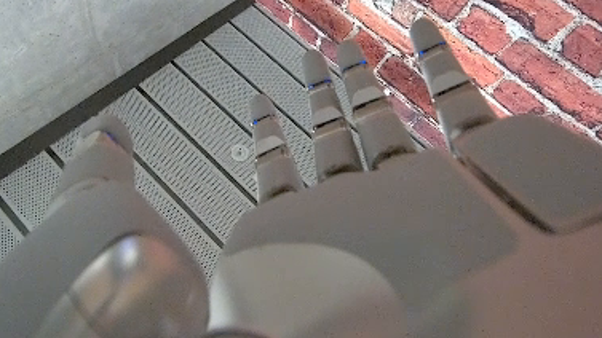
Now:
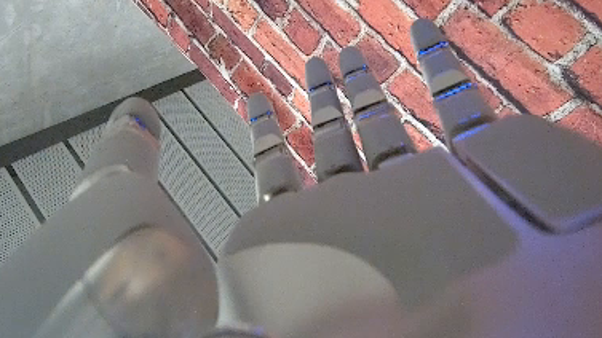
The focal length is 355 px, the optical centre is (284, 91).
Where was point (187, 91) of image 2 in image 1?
[236, 23]
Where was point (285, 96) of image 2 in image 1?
[339, 4]
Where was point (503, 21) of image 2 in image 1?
out of view
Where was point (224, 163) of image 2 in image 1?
[281, 84]
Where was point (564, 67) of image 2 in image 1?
out of view
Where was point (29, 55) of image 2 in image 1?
[89, 11]
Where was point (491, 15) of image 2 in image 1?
out of view
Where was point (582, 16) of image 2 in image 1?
out of view
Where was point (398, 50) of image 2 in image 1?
out of view
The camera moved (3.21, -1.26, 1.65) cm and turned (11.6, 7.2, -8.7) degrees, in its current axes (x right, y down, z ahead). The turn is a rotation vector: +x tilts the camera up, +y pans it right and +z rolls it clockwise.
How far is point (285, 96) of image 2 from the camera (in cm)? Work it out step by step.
Match in image 1: (339, 4)
Lens distortion: small, but non-square pixels can throw off triangulation
Depth ≈ 82.4 cm
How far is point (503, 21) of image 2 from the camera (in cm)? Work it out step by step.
Match in image 1: out of view, so can't triangulate
Depth ≈ 50.6 cm
